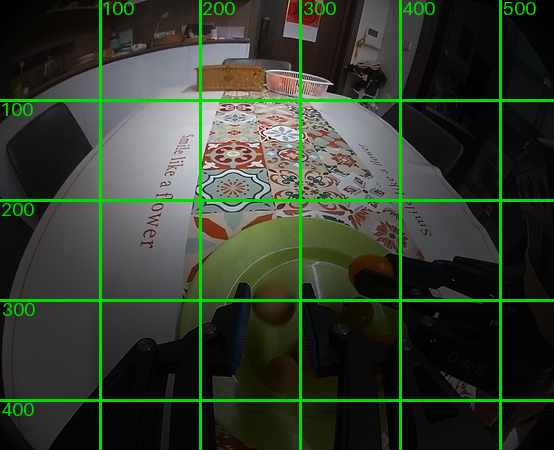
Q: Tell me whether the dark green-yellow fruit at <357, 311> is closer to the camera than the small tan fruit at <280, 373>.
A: no
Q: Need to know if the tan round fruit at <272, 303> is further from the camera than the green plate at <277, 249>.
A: no
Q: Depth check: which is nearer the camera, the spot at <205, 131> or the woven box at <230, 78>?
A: the spot at <205, 131>
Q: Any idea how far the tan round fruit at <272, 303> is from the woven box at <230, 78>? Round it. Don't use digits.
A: eighty centimetres
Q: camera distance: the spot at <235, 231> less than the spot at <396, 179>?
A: yes
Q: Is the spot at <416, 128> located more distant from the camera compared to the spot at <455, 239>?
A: yes
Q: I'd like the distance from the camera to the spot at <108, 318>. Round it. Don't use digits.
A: fourteen centimetres
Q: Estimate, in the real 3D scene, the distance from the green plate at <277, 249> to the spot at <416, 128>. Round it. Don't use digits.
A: sixty-eight centimetres
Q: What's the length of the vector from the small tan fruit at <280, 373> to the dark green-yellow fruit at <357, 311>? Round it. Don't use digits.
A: eight centimetres
